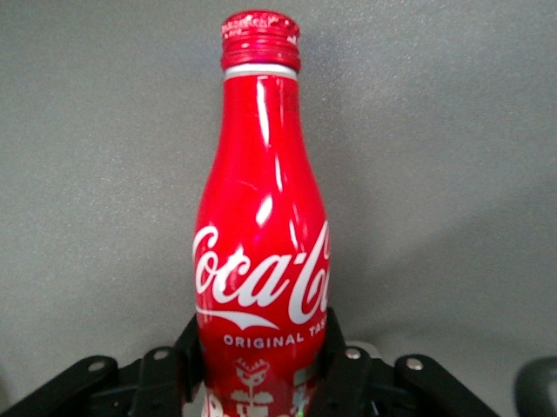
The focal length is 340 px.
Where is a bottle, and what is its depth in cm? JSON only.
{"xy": [262, 249], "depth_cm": 10.0}
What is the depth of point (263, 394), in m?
0.107
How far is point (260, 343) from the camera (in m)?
0.103
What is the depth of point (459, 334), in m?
0.153
